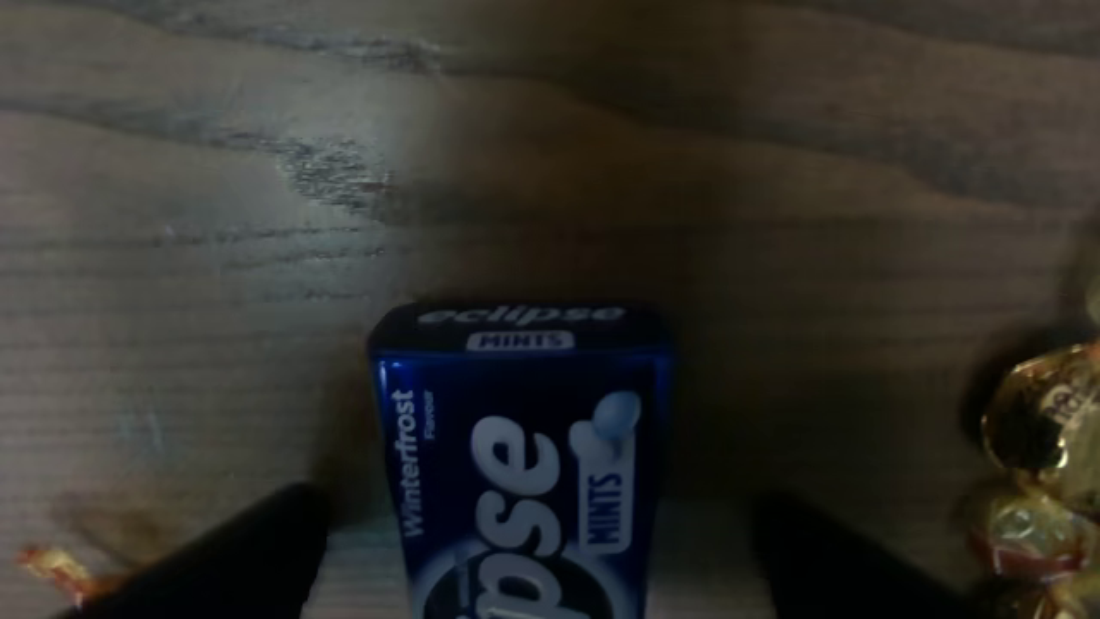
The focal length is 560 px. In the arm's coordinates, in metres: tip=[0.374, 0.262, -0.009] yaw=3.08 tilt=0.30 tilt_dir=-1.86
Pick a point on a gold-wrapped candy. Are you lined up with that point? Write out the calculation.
Gold-wrapped candy: at (1040, 422)
Going straight down, the gripper lands at: (553, 481)
Error right in the image ~ 0.078 m
Error up in the image ~ 0.012 m
Image right, in the arm's axes = (cos(yaw), sin(yaw)) = (cos(3.08), sin(3.08)) = (-0.998, 0.062)
Image up, in the arm's axes = (-sin(yaw), cos(yaw)) = (-0.062, -0.998)
Move = error right * image right + error up * image up = 0.078 * (-0.998, 0.062) + 0.012 * (-0.062, -0.998) = (-0.079, -0.007) m
New position = tip + move = (0.374, 0.262) + (-0.079, -0.007) = (0.295, 0.255) m
Distance to move = sqrt((-0.079)**2 + (-0.007)**2) = 0.079 m
Lined up (within 0.02 m)? 0.079 >= 0.02, so no
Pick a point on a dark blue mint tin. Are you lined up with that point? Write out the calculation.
Dark blue mint tin: at (521, 386)
Going straight down, the gripper lands at: (553, 481)
Error right in the image ~ -0.004 m
Error up in the image ~ 0.026 m
Image right, in the arm's axes = (cos(yaw), sin(yaw)) = (cos(3.08), sin(3.08)) = (-0.998, 0.062)
Image up, in the arm's axes = (-sin(yaw), cos(yaw)) = (-0.062, -0.998)
Move = error right * image right + error up * image up = -0.004 * (-0.998, 0.062) + 0.026 * (-0.062, -0.998) = (0.002, -0.026) m
New position = tip + move = (0.374, 0.262) + (0.002, -0.026) = (0.376, 0.236) m
Distance to move = sqrt(0.002**2 + (-0.026)**2) = 0.026 m
Lined up (within 0.02 m)? 0.026 >= 0.02, so no
